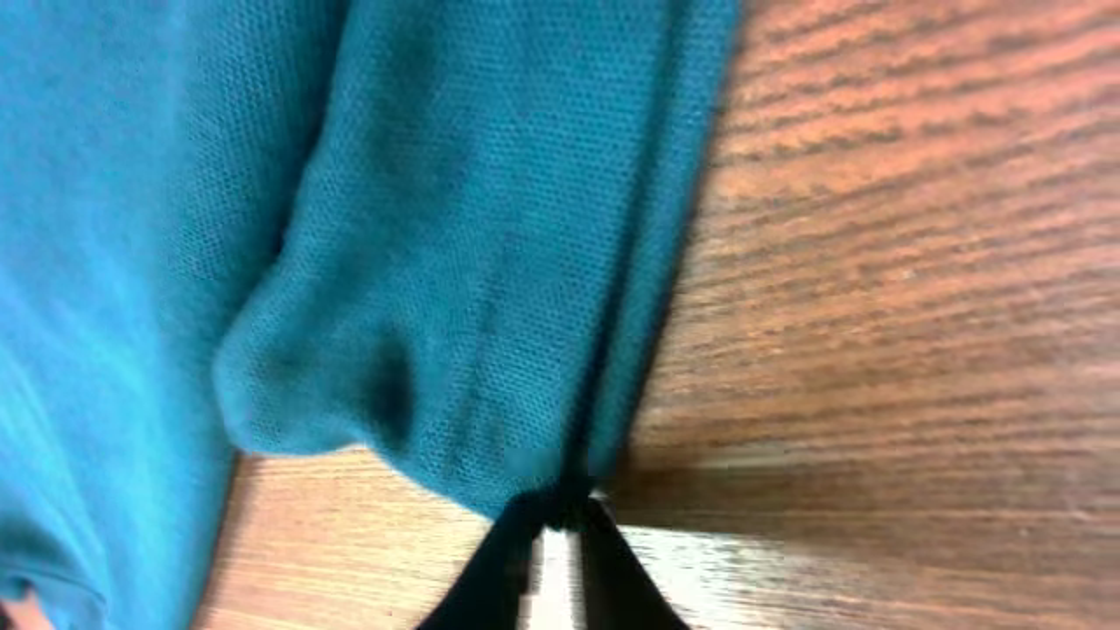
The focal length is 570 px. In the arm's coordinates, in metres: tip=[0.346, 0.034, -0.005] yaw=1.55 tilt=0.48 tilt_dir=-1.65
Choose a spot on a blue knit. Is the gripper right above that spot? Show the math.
Blue knit: at (343, 195)
Spot straight below the gripper: (559, 514)
Gap right in the picture ≈ -0.036 m
Gap up in the picture ≈ 0.052 m
Picture right, in the arm's axes = (cos(yaw), sin(yaw)) = (cos(1.55), sin(1.55)) = (0.021, 1.000)
Picture up, in the arm's axes = (-sin(yaw), cos(yaw)) = (-1.000, 0.021)
Move = gap right * picture right + gap up * picture up = -0.036 * (0.021, 1.000) + 0.052 * (-1.000, 0.021) = (-0.053, -0.035) m
Target = tip + move = (0.346, 0.034) + (-0.053, -0.035) = (0.293, -0.001) m
Length of the move = sqrt((-0.053)^2 + (-0.035)^2) = 0.064 m
Lined up (within 0.02 m)? 0.064 >= 0.02, so no
